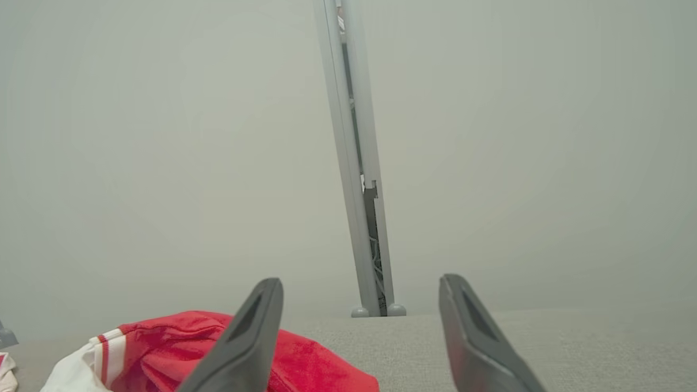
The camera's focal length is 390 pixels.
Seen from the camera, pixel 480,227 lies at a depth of 0.69 m.
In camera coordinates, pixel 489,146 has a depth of 0.66 m.
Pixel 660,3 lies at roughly 0.56 m from the camera.
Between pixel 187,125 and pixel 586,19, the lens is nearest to pixel 586,19.
